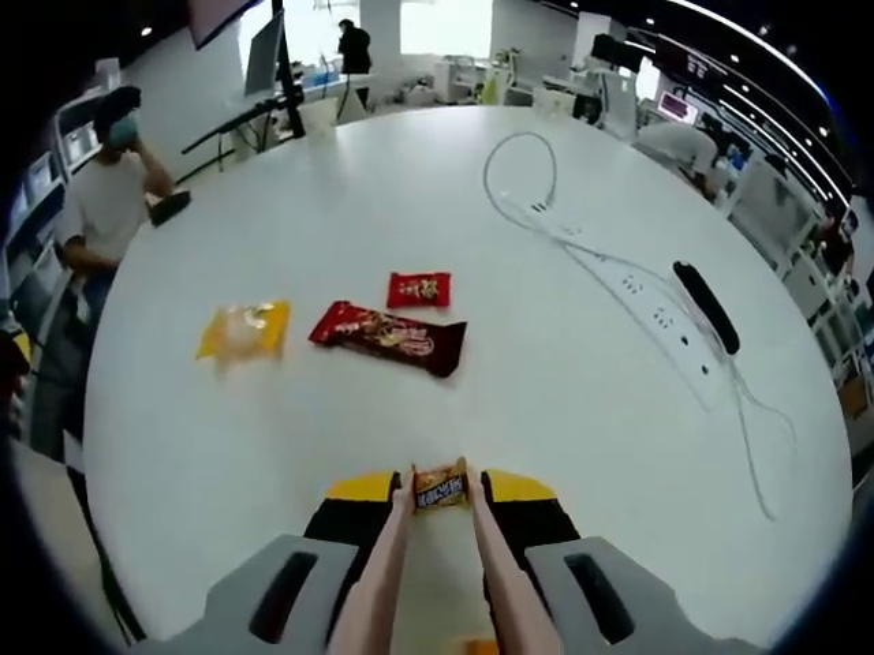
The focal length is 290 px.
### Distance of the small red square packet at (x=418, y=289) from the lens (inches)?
7.6 in

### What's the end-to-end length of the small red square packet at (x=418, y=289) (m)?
0.042 m

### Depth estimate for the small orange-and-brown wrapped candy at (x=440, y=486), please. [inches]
4.7 in

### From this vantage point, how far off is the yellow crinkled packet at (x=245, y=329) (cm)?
16.7 cm

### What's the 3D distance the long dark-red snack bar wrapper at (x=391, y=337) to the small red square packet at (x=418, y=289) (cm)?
4.3 cm

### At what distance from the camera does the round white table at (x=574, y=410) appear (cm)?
15.9 cm

